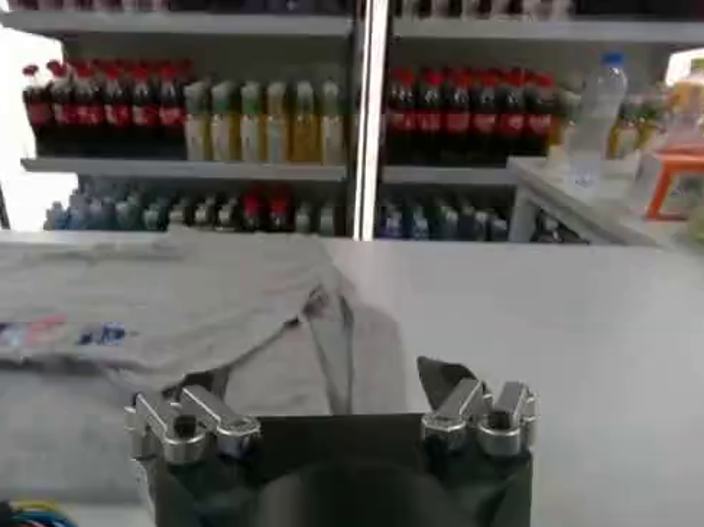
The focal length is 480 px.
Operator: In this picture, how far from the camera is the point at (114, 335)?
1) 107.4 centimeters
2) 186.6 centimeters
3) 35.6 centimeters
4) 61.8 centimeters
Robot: 3)
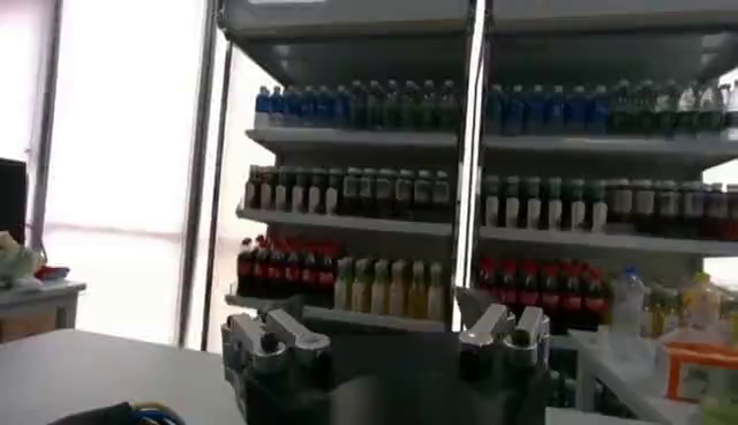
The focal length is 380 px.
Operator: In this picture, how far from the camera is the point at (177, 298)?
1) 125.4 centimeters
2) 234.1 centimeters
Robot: 2)
